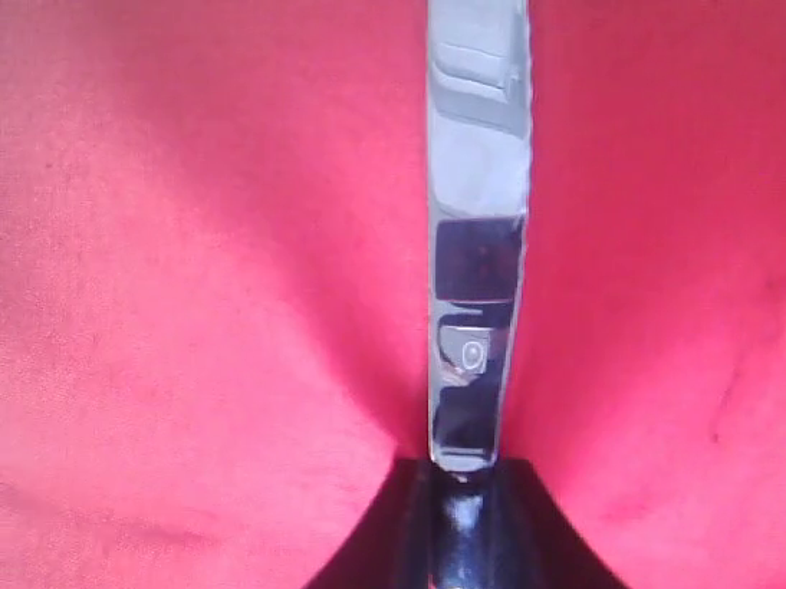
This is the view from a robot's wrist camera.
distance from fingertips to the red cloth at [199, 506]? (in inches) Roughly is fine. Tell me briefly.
2 inches.
